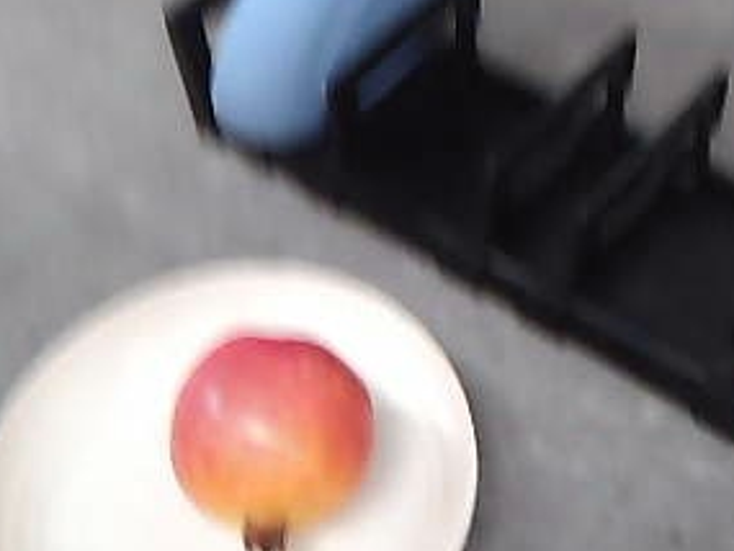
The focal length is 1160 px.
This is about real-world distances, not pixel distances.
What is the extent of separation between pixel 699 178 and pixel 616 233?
65mm

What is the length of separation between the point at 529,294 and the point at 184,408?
0.16 meters

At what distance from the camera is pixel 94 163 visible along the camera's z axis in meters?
0.63

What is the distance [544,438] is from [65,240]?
0.871ft

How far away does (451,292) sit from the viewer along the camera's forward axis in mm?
541

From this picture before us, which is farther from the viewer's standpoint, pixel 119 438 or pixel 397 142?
pixel 397 142

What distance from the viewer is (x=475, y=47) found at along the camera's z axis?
0.61 m

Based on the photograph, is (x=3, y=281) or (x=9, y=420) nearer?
(x=9, y=420)

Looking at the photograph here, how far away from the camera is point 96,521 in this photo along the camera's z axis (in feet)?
1.57

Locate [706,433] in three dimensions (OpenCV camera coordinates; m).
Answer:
(0.140, 0.065, 0.476)

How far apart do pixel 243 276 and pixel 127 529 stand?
0.413 ft

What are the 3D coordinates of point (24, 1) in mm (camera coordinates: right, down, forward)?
(-211, -169, 730)

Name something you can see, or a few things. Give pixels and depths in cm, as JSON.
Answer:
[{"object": "fruit", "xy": [271, 431], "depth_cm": 42.3}]

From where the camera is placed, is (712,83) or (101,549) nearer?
(101,549)

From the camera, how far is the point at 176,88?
2.163 feet

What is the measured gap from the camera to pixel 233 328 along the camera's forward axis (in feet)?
1.75

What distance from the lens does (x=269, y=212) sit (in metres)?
0.59

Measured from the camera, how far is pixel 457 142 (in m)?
0.59
